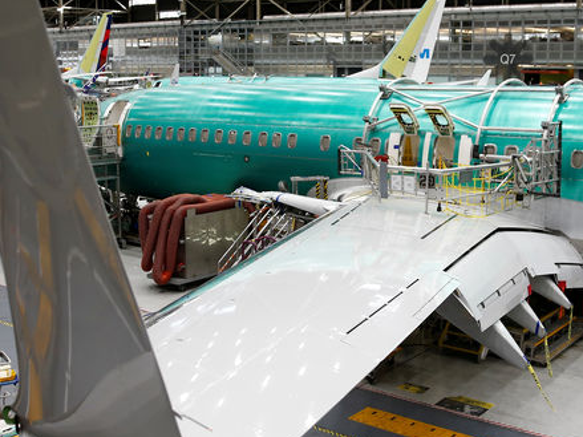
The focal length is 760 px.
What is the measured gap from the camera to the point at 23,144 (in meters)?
3.94

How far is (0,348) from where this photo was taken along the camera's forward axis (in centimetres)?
1639

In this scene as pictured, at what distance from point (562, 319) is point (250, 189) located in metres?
9.11

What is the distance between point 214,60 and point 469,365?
42730mm

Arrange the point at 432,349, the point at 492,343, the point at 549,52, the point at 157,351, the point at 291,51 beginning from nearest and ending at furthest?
1. the point at 157,351
2. the point at 492,343
3. the point at 432,349
4. the point at 549,52
5. the point at 291,51

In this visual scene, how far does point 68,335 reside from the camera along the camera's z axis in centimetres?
440

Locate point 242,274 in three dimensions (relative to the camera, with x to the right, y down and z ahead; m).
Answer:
(-0.66, 0.75, 10.43)

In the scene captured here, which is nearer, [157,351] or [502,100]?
[157,351]

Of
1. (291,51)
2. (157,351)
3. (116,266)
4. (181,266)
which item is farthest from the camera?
(291,51)

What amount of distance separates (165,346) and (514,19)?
3784 centimetres

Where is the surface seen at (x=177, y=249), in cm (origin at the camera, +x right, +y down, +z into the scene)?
(-297, 78, 2015)

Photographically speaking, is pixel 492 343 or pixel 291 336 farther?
pixel 492 343

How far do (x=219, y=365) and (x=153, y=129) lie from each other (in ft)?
58.7

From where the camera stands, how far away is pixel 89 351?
4439 millimetres

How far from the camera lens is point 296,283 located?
9.87m

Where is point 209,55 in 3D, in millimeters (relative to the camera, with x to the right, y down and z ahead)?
(-5814, -11559, 53625)

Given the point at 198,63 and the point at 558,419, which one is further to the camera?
the point at 198,63

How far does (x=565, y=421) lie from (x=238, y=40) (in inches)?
1745

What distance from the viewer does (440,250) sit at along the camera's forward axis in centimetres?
1184

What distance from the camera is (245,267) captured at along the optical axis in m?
10.8

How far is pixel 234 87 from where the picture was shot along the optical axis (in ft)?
76.2

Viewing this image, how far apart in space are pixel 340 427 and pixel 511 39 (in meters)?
33.4

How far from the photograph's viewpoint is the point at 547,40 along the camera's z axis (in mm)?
40141
